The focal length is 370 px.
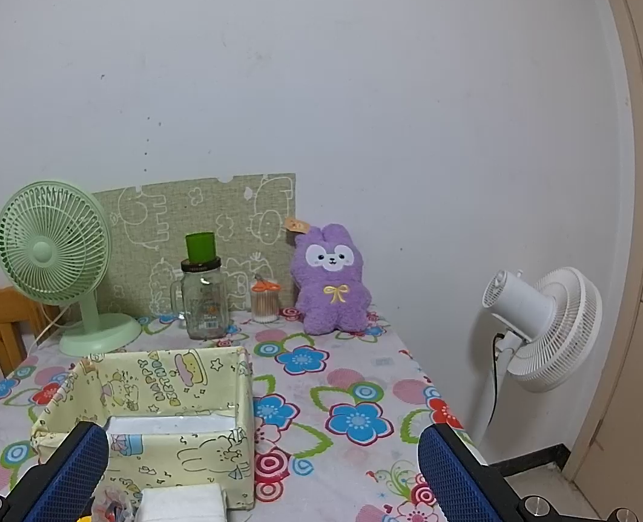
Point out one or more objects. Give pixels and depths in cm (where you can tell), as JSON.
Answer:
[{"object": "yellow cartoon-print fabric box", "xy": [151, 425]}, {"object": "purple plush bunny", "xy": [330, 283], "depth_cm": 66.1}, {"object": "small orange-lidded jar", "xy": [266, 301], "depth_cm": 69.6}, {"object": "white floor fan", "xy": [545, 328], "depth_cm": 68.1}]

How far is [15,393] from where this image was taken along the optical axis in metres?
0.414

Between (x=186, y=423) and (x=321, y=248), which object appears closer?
(x=186, y=423)

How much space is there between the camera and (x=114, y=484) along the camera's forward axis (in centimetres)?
24.2

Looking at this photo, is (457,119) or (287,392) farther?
(457,119)

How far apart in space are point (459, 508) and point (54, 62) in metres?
0.931

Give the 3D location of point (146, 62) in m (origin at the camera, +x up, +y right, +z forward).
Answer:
(0.422, -0.330, 0.625)

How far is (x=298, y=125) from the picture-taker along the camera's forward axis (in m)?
0.714

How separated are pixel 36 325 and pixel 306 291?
617 millimetres

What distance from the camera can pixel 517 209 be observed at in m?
0.838

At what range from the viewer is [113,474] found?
0.784 ft

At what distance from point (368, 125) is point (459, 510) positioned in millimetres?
748

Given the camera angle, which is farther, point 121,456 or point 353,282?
point 353,282

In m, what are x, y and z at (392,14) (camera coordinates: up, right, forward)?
(0.550, 0.177, 0.686)

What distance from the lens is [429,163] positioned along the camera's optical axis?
0.777 meters

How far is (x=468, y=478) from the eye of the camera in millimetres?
77

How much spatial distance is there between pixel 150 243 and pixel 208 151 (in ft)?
0.735

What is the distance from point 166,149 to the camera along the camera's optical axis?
67.7cm
